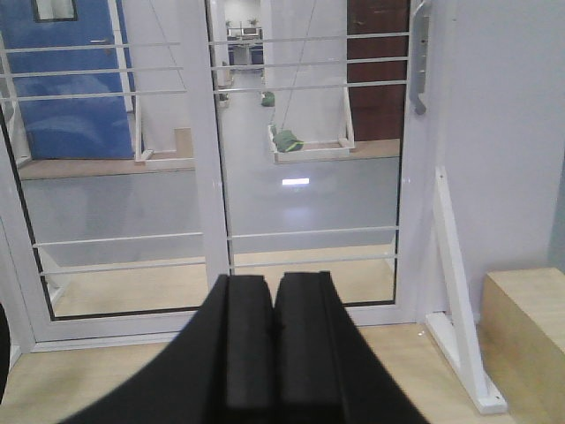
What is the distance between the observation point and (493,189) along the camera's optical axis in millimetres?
1407

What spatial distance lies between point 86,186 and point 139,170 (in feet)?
0.577

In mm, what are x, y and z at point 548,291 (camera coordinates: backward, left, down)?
(-1338, -845, 301)

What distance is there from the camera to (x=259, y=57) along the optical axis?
1.256m

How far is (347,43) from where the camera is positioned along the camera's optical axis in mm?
1248

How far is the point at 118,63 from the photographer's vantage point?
125.3cm

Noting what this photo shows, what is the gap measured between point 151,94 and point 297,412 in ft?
4.271

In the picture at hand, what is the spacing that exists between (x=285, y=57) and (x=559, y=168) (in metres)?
0.932

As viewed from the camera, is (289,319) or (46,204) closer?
(289,319)

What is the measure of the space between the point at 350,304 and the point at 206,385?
149.6cm

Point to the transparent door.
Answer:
(311,185)

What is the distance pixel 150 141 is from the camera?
133.5 cm

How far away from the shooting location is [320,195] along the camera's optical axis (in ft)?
4.573

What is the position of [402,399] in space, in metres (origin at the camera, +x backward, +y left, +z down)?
(-0.073, -0.022, 0.034)

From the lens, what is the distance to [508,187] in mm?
1406

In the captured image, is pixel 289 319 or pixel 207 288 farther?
pixel 207 288

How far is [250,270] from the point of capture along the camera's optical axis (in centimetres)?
134.8

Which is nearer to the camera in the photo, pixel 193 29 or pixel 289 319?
pixel 289 319
